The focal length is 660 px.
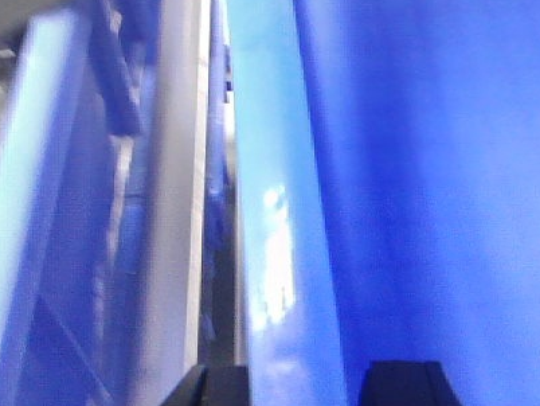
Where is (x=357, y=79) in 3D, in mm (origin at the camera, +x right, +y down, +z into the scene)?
(46, -65, 348)

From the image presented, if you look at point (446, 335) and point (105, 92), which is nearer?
point (446, 335)

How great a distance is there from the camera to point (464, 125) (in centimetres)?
32.5

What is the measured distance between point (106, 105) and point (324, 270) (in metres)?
0.305

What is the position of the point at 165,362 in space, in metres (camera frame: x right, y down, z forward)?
(-0.055, 0.084, 0.353)

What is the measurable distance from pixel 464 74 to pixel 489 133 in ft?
0.133

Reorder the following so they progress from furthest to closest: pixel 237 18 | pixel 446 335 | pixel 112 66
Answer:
pixel 112 66 → pixel 446 335 → pixel 237 18

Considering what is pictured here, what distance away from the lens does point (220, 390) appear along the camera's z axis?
104 millimetres

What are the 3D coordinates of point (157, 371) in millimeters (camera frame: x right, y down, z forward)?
(-58, 88, 351)

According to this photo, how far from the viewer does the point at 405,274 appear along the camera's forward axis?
298 millimetres

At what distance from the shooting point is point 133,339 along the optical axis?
369 millimetres

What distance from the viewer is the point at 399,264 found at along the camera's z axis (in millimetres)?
301

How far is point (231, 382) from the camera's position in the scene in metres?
0.106

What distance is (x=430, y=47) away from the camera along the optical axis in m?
0.352

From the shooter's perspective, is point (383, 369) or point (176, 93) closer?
point (383, 369)

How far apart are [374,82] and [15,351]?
21.7cm

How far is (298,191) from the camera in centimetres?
13.8

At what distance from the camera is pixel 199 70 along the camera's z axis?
47.0 centimetres

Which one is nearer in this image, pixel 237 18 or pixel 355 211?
pixel 237 18

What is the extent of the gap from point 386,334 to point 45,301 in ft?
0.464

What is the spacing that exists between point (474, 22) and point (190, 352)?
23.6cm

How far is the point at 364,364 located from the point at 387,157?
10.2 cm

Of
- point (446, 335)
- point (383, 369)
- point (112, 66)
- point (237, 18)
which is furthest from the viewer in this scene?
point (112, 66)
